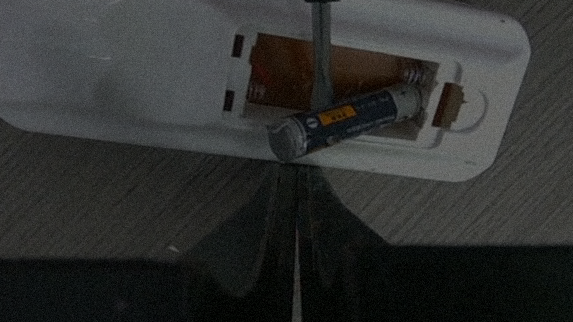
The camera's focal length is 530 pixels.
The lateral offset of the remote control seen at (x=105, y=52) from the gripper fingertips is 4.3 cm to the left.
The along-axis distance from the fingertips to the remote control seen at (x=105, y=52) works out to 0.5 cm.
